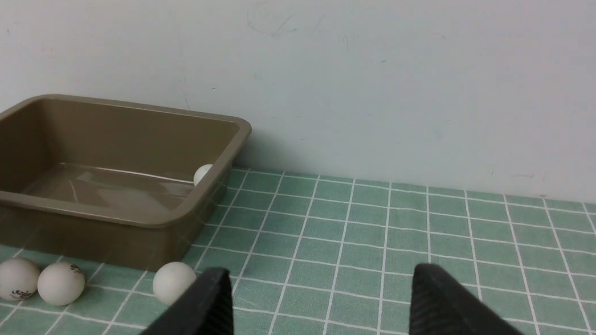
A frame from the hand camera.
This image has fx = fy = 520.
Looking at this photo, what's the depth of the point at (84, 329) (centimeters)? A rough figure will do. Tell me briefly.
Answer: The point at (84, 329) appears at a camera distance of 47 centimeters.
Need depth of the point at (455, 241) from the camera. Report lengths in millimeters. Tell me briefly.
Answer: Along the camera's viewing axis, the point at (455, 241) is 582 millimeters out.
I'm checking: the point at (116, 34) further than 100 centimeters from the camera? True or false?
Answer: false
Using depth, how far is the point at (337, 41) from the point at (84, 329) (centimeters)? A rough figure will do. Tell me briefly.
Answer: Between the point at (337, 41) and the point at (84, 329), the distance is 40 centimeters.
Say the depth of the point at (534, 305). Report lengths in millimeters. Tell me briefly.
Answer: In camera coordinates, the point at (534, 305) has a depth of 499 millimeters.
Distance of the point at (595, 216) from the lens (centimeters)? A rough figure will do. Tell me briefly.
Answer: The depth of the point at (595, 216) is 63 centimeters.
